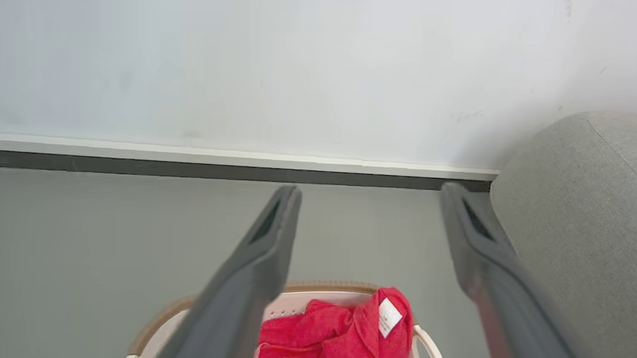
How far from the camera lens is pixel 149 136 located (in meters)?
0.61

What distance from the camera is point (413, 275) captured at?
62.1 cm

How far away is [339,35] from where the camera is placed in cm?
50.6

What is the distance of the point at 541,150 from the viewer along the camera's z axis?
52.5 cm

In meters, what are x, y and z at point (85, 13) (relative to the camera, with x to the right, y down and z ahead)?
(-0.294, -0.211, 0.460)

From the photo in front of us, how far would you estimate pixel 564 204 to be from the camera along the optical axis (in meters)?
0.47

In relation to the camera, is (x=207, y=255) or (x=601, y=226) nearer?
(x=601, y=226)

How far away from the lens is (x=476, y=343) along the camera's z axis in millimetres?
549

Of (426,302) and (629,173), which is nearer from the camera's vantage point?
(629,173)

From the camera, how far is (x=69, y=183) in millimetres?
628

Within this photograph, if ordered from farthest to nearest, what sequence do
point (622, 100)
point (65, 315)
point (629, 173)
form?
1. point (622, 100)
2. point (65, 315)
3. point (629, 173)

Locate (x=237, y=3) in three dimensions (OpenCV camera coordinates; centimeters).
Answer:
(-10.6, -23.3, 46.4)

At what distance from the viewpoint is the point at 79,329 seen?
47.9 cm

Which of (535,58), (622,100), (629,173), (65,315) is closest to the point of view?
(629,173)

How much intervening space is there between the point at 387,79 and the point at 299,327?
15.63 inches

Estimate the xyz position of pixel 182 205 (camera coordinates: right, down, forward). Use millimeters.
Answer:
(-235, 46, 640)

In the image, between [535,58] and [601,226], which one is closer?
[601,226]

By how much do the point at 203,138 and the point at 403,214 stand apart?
41.5 cm

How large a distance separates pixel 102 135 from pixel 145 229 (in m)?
0.17

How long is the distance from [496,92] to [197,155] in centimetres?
55.3

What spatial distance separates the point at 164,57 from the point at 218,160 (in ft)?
0.65

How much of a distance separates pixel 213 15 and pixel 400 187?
0.50 m

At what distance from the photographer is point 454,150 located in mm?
706
